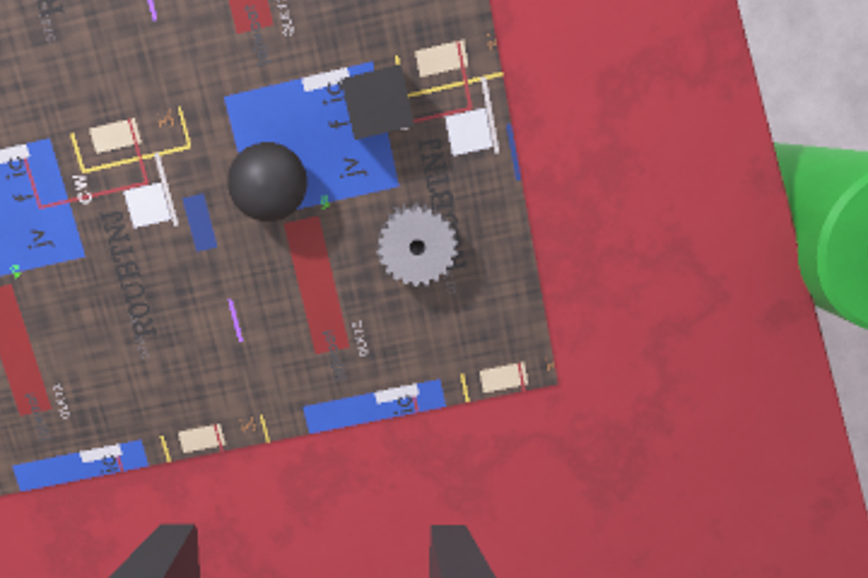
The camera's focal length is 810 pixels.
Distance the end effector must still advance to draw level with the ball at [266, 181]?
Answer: ~0.266 m
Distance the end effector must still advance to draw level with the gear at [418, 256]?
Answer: ~0.280 m
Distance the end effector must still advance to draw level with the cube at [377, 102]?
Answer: ~0.277 m
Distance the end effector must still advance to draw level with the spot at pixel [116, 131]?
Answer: ~0.307 m
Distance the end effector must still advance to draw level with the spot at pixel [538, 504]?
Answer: ~0.301 m
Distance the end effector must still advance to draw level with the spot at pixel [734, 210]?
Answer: ~0.305 m
